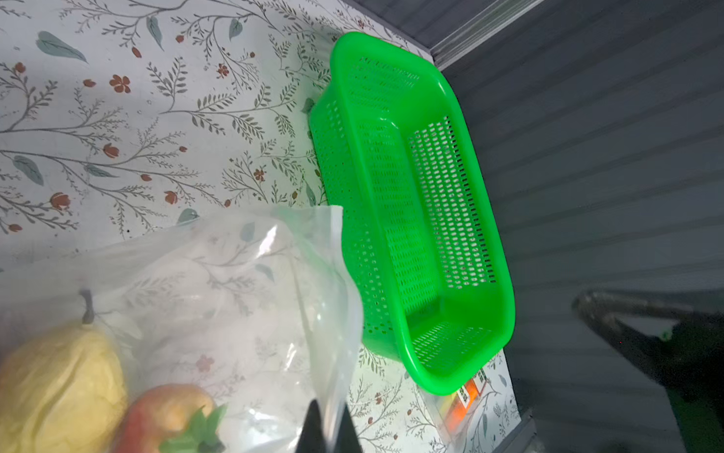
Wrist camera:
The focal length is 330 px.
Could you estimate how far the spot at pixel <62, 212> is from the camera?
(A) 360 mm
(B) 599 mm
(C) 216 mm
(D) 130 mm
(C) 216 mm

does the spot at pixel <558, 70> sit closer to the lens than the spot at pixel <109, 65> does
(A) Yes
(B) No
(B) No

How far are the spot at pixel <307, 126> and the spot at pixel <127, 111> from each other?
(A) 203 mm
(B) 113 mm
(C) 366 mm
(A) 203 mm

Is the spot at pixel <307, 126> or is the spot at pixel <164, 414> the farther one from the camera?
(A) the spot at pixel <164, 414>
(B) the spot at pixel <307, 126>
(B) the spot at pixel <307, 126>

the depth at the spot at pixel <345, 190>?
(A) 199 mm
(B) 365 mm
(B) 365 mm

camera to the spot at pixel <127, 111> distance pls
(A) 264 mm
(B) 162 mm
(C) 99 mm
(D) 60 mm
(A) 264 mm

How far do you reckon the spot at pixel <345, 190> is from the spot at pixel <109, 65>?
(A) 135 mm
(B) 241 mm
(B) 241 mm

